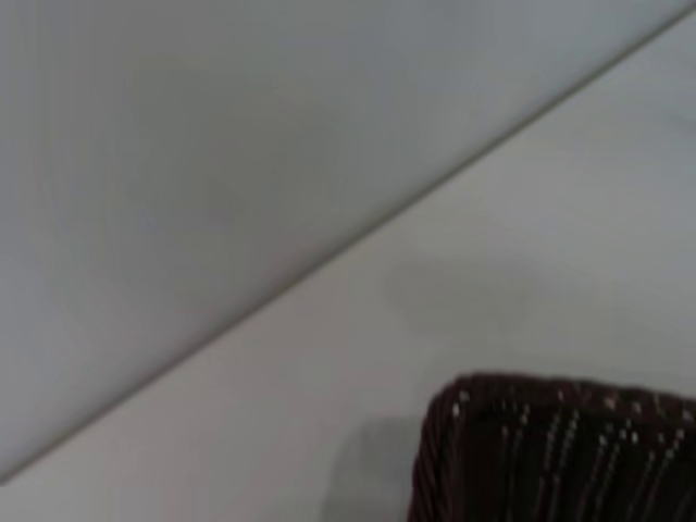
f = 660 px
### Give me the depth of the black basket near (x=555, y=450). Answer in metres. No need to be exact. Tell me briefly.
About 0.33 meters.

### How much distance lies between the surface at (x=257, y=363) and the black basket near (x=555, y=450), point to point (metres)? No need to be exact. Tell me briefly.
Somewhere around 0.18 meters.

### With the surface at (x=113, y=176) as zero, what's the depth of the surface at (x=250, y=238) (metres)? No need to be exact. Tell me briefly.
Approximately 0.10 meters.

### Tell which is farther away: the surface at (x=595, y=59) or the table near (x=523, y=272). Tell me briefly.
Probably the surface at (x=595, y=59).

